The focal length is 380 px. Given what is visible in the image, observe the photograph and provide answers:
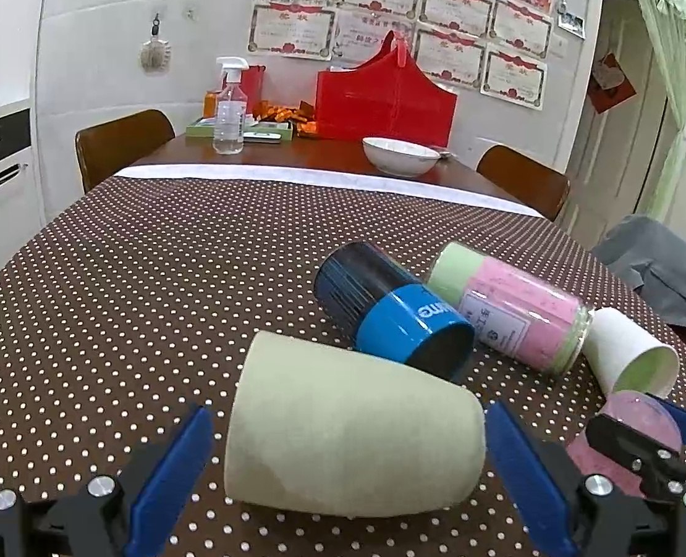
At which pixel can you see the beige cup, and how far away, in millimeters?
[353,435], 131 millimeters

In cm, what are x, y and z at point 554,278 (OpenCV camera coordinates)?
(27.5, -0.3, 44.2)

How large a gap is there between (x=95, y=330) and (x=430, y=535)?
10.41 inches

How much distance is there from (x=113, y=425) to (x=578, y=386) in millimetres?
344

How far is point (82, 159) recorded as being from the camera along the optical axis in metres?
0.59

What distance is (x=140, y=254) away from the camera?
0.35 m

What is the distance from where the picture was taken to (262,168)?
0.65 m

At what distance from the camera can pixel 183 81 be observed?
1.07 metres

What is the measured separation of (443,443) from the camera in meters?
0.14

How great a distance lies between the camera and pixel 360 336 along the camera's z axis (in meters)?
0.23

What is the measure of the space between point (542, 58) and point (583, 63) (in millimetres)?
222

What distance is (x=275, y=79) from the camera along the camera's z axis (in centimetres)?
112.2

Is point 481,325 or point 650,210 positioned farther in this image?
point 650,210

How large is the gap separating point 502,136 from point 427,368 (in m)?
1.37

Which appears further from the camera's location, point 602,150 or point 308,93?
point 602,150

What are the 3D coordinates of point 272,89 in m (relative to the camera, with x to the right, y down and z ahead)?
(-0.230, -0.628, 1.136)

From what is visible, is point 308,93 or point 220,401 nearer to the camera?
point 220,401

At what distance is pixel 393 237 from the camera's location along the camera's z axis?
46.9 centimetres
